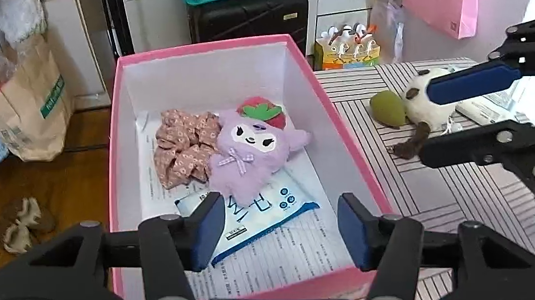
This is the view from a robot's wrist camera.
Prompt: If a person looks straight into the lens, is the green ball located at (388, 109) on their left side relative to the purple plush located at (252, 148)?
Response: yes

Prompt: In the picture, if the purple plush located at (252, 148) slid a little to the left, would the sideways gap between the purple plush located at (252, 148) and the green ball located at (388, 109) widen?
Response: yes

